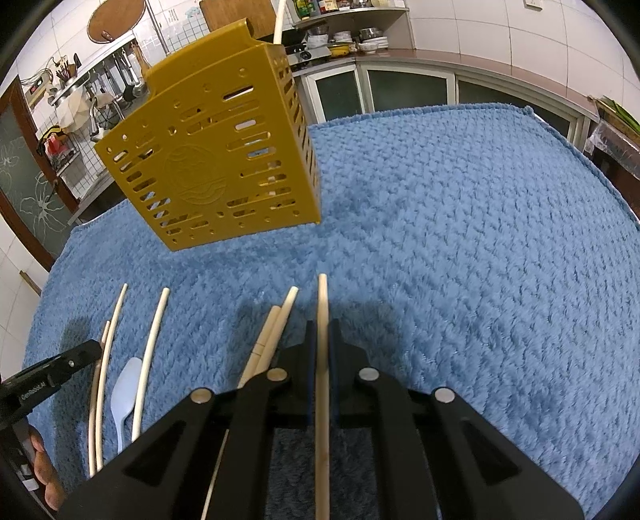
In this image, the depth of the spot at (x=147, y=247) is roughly 22.6 cm.
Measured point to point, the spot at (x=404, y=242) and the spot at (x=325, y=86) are 114.6 cm apart.
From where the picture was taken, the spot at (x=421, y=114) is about 27.6 cm away.
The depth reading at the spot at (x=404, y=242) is 15.2 cm.
